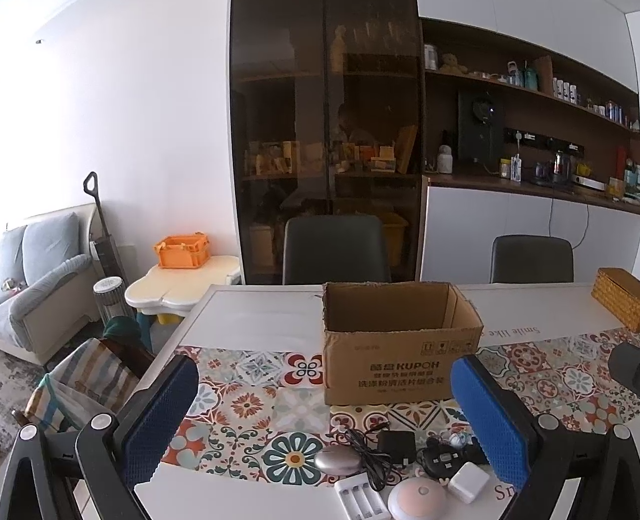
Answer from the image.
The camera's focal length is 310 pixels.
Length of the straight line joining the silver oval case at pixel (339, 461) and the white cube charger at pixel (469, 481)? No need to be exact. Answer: 17 cm.
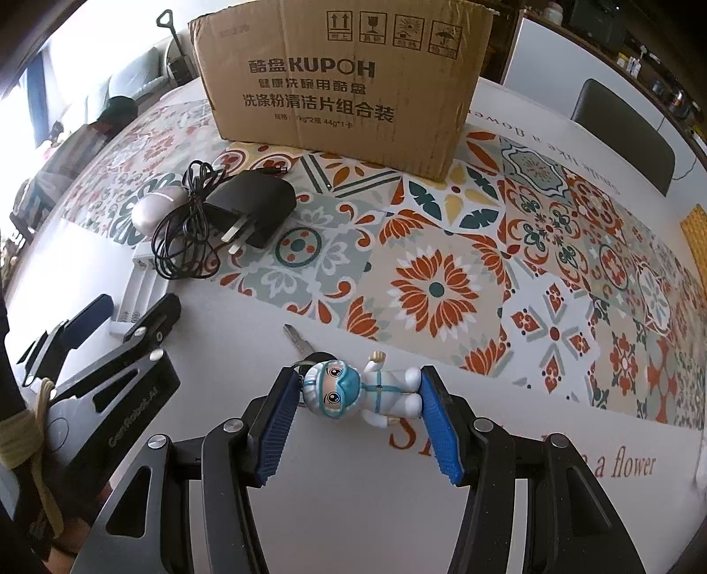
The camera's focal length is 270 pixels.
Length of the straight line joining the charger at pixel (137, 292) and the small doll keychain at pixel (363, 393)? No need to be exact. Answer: 17 cm.
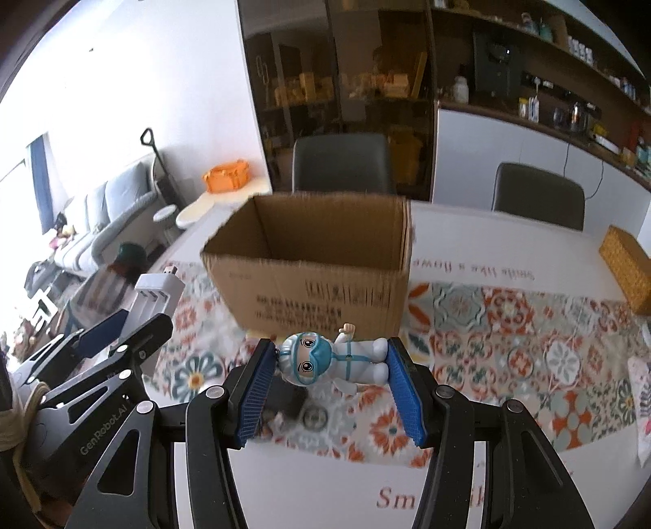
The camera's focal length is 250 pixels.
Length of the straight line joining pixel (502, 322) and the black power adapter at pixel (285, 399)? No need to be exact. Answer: 33 cm.
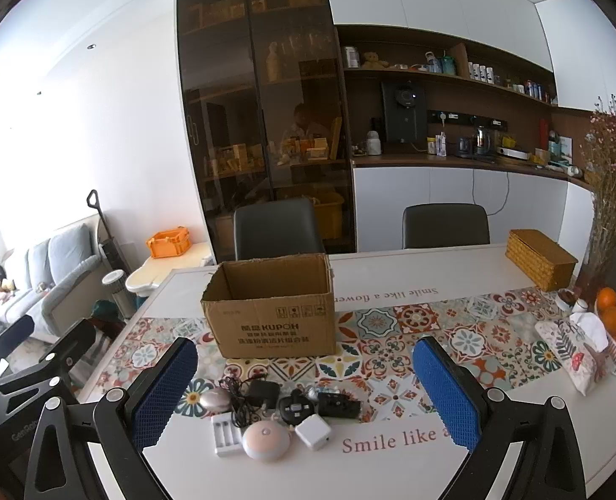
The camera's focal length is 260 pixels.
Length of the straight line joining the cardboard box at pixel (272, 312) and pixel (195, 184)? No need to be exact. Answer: 116 cm.
